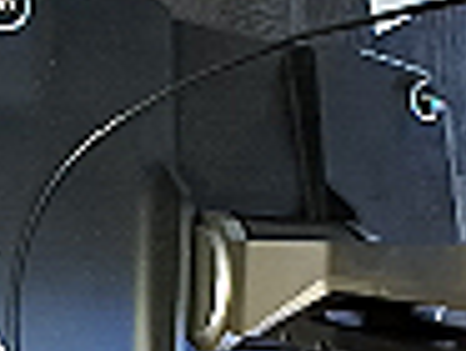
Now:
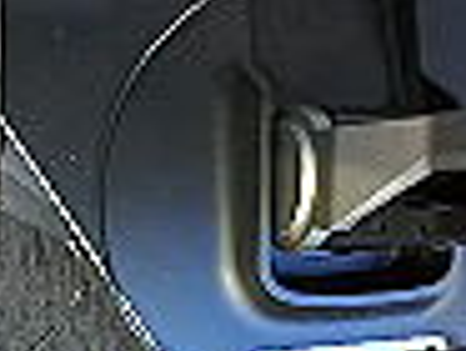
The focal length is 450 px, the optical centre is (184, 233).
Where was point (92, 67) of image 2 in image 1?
[18, 162]
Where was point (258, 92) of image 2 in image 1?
[178, 197]
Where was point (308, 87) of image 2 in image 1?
[227, 190]
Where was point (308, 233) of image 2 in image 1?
[222, 336]
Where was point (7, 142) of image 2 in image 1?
out of view
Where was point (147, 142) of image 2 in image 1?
[69, 238]
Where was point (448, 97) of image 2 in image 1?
[347, 208]
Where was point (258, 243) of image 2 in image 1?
[173, 342]
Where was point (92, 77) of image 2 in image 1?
[17, 172]
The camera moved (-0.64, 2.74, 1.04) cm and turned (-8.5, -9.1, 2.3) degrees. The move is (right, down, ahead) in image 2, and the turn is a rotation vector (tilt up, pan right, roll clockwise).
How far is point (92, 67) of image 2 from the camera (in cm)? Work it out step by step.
In image 1: (18, 162)
Lens distortion: small
Corrected for the turn = (18, 162) rotated by (8.5, 9.1, -2.3) degrees = (87, 102)
Shift in y = 102 - 67 = 35 px
Pixels from centre = 102 - 233 = -131 px
Depth = (focal length * move down - pixels from centre * move ahead) / shift = (450 * 2.74 - (-131) * 1.04) / 35 = (1233 - (-136.24)) / 35 = 1369.24 / 35 = 39.1 cm
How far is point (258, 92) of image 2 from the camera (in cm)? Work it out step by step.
In image 1: (178, 197)
Lens distortion: small
Corrected for the turn = (178, 197) rotated by (8.5, 9.1, -2.3) degrees = (248, 126)
Shift in y = 126 - 92 = 34 px
Pixels from centre = 126 - 233 = -107 px
Depth = (focal length * move down - pixels from centre * move ahead) / shift = (450 * 2.74 - (-107) * 1.04) / 34 = (1233 - (-111.28)) / 34 = 1344.28 / 34 = 39.5 cm
